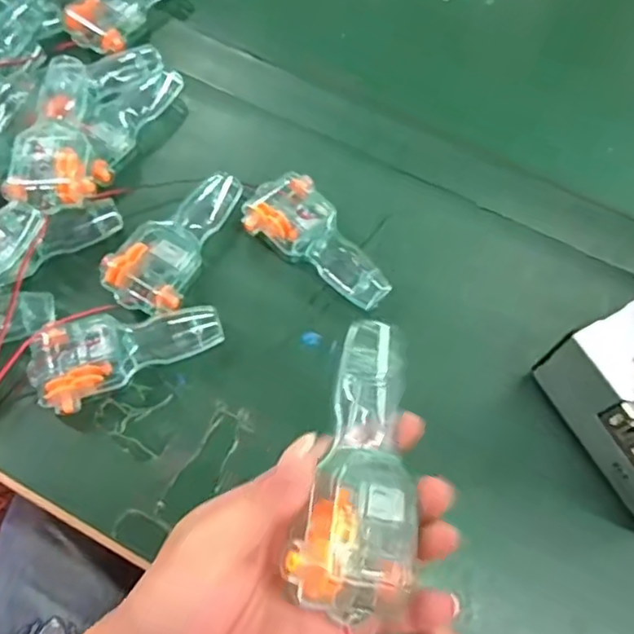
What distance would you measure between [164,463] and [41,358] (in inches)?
4.15

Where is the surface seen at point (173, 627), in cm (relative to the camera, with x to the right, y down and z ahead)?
(-5.7, 12.3, 24.2)

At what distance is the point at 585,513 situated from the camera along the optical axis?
398 mm

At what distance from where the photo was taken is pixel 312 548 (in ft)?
0.785

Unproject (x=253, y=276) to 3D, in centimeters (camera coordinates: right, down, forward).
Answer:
(-4.7, -3.0, 46.1)

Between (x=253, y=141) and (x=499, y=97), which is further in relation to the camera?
(x=499, y=97)

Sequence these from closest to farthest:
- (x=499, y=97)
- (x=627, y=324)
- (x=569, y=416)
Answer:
(x=627, y=324) < (x=569, y=416) < (x=499, y=97)

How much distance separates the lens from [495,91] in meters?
1.289

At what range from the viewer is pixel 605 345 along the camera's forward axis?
14.14 inches

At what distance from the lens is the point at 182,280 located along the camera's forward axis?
17.26 inches

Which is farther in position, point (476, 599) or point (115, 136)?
point (115, 136)

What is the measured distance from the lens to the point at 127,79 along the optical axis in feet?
1.653

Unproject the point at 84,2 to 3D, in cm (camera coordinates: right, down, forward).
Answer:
(-19.9, -26.9, 52.3)

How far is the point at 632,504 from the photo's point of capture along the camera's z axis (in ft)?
1.257

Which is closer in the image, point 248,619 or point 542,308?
point 248,619

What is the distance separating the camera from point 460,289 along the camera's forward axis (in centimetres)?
47.0

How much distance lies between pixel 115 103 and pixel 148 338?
0.214 m

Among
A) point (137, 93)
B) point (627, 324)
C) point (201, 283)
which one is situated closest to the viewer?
point (627, 324)

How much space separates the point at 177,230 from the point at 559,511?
32.5 centimetres

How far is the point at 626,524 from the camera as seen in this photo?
393 mm

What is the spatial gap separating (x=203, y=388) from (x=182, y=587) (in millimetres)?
188

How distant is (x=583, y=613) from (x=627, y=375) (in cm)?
15.0

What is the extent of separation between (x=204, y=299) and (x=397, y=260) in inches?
5.96
